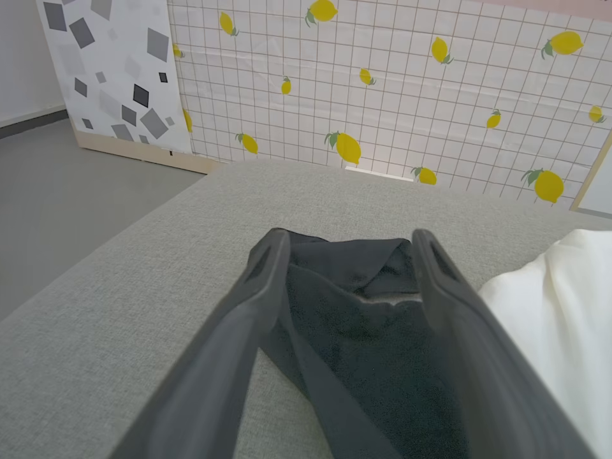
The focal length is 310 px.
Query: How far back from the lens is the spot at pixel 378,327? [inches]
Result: 8.3 inches
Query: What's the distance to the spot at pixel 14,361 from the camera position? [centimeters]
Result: 21.5 centimeters
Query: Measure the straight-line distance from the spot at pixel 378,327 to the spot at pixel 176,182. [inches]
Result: 41.0 inches
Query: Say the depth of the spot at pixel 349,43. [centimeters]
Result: 76.8 centimeters
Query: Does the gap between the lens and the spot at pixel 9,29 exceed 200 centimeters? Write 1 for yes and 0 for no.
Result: 0
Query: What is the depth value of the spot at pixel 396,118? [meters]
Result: 0.828 meters
